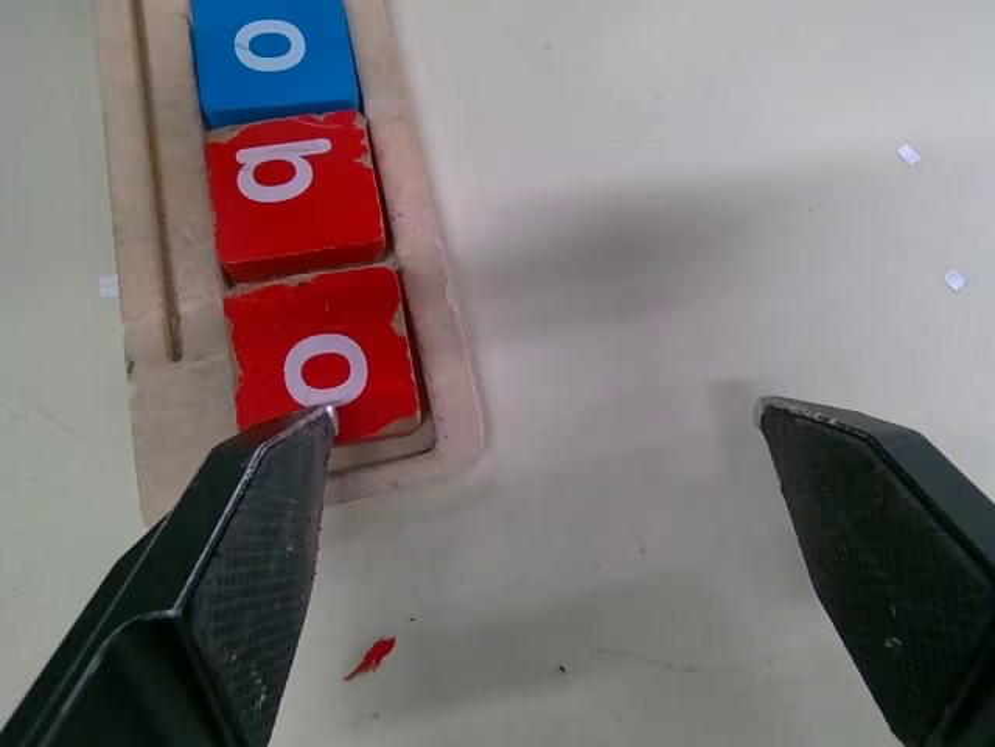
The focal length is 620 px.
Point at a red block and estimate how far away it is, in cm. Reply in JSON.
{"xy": [296, 198], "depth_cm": 11.9}
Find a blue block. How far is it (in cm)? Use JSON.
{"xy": [274, 58], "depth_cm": 12.8}
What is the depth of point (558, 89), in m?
0.15
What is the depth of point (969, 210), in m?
0.15
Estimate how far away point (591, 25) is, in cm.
15.4
